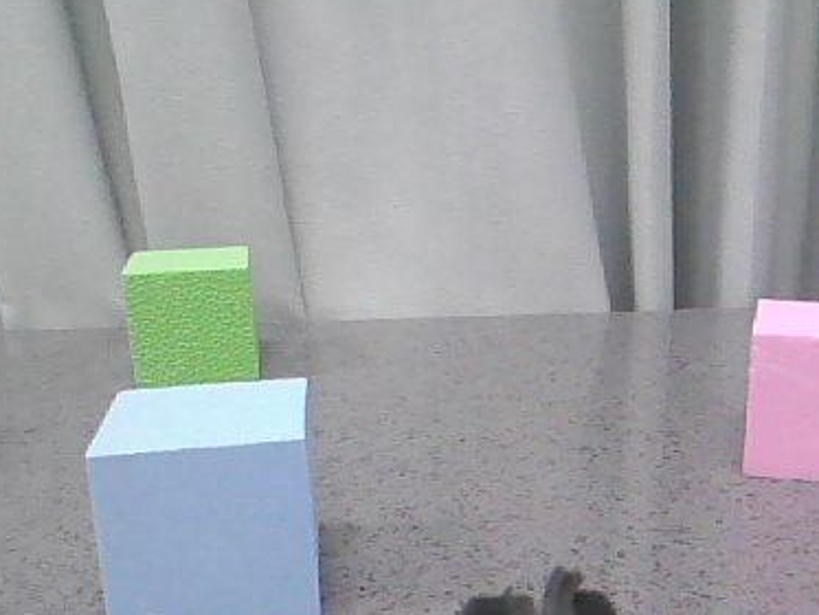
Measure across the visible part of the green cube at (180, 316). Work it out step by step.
Real span ≈ 6.2 cm
Opposite edges: (128, 320), (255, 311)
Span in pixels = √((255 − 128)² + (320 − 311)²) = 127 px
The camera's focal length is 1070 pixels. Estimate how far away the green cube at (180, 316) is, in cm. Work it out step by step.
Distance from the camera = focal length × real span / span in pixels = 1070 × 6.2 / 127 = 52.2 cm
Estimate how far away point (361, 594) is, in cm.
34.5
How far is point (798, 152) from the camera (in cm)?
72.0
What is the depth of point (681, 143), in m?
0.713
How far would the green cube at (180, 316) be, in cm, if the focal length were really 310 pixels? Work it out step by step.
Distance from the camera = focal length × real span / span in pixels = 310 × 6.2 / 127 = 15.1 cm
